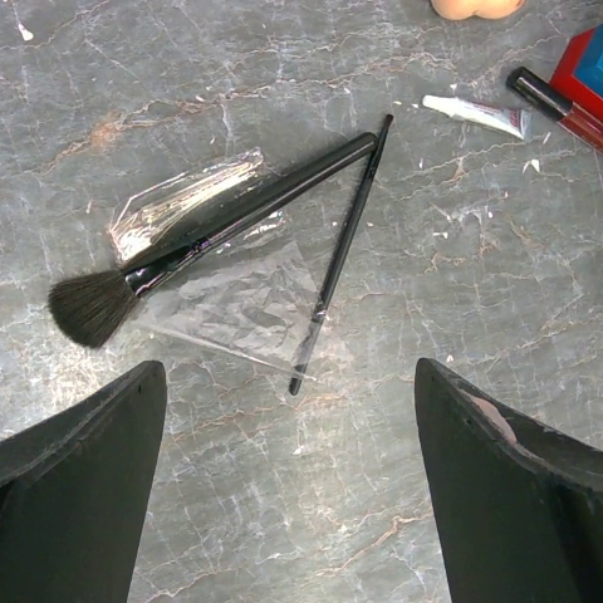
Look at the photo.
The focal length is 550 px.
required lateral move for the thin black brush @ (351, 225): Right
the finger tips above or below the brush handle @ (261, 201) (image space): Below
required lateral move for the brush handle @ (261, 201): Left
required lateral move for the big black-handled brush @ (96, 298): Left
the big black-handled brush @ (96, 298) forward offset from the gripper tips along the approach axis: 9.0cm
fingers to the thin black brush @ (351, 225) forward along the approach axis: 14.4cm
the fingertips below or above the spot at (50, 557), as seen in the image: Above
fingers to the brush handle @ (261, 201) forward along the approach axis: 14.1cm
